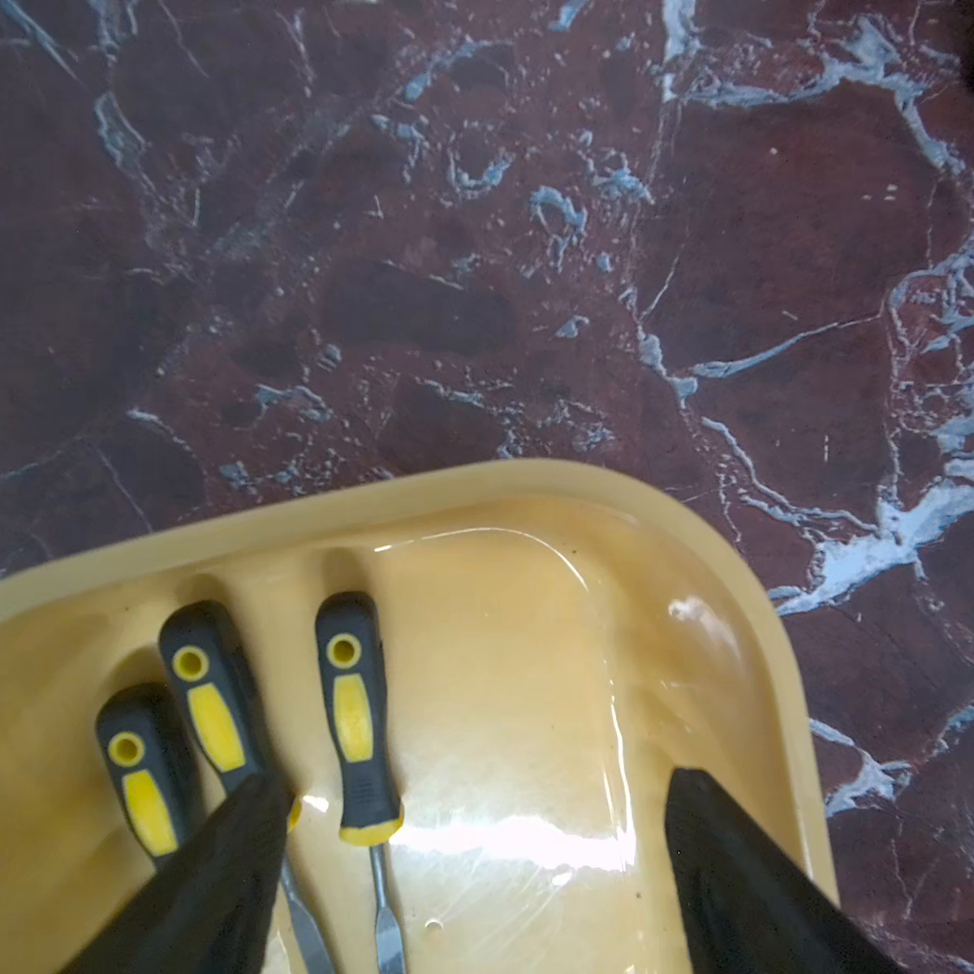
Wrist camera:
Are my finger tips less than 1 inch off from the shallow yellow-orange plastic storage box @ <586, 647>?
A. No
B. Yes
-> A. No
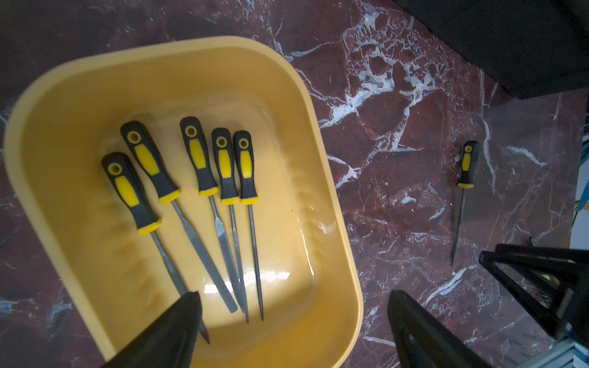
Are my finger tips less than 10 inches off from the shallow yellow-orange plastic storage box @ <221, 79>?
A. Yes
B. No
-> A. Yes
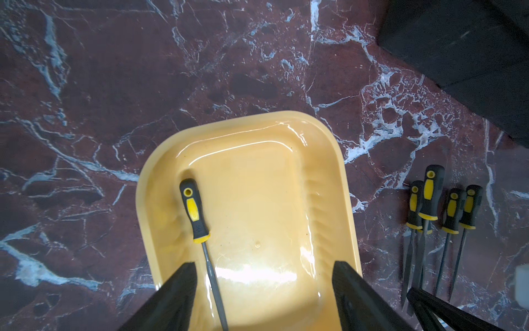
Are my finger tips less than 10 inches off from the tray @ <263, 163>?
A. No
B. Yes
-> B. Yes
